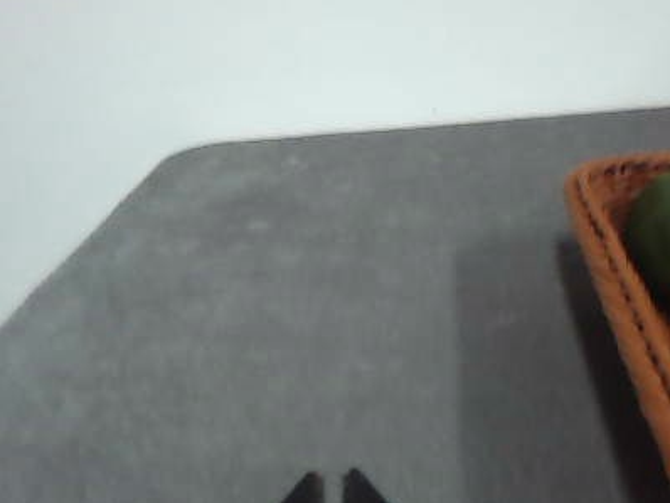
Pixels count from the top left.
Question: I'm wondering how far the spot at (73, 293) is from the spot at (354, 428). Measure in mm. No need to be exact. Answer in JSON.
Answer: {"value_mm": 243}

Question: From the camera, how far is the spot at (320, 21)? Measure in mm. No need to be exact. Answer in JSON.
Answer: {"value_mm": 703}

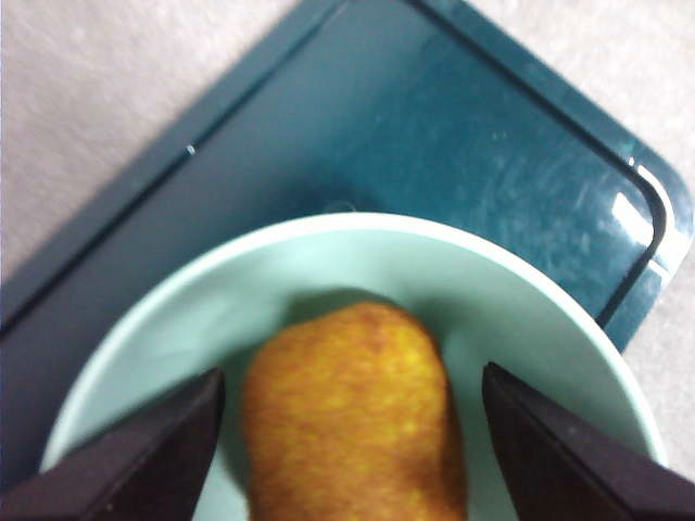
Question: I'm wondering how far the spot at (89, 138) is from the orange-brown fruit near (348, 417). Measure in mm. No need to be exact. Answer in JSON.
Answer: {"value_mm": 127}

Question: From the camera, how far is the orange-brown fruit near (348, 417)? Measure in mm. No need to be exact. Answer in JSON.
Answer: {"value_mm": 107}

